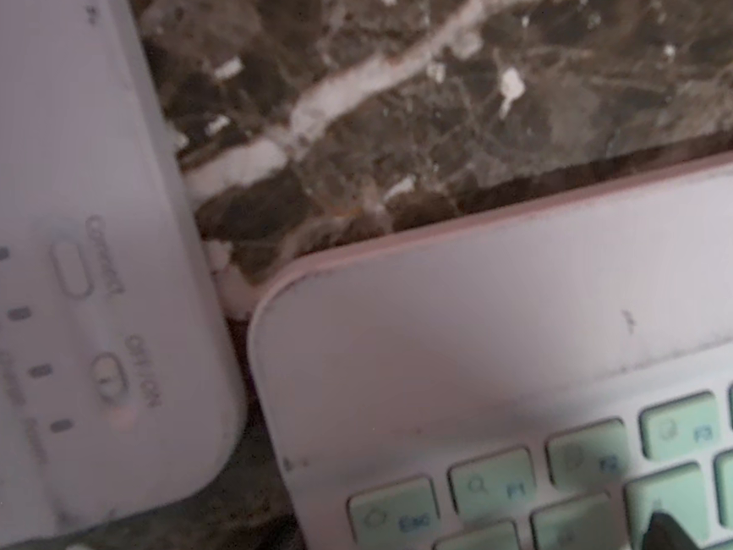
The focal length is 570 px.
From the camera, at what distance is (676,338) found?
0.08m

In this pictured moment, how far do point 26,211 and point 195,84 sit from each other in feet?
0.09

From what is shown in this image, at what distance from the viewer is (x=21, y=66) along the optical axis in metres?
0.08

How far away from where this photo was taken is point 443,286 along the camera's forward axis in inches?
3.24

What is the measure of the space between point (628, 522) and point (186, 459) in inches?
2.74

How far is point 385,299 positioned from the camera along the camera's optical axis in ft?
0.27

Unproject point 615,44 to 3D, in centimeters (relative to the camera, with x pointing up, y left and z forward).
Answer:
(3.4, -4.0, 8.2)

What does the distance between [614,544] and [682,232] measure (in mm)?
49

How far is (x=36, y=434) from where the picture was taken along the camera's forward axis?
0.307ft

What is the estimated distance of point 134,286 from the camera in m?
0.09

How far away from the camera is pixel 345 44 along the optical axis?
0.08 metres

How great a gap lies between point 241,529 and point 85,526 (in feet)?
0.07

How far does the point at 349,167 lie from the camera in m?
0.09

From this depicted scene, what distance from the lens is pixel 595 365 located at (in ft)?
0.28

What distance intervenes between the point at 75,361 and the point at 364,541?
0.159ft

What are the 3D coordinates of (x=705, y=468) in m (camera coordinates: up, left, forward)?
(-0.030, -0.056, 0.087)

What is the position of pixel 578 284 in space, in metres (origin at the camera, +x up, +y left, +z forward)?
(-0.001, -0.032, 0.081)

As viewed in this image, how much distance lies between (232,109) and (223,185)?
11mm
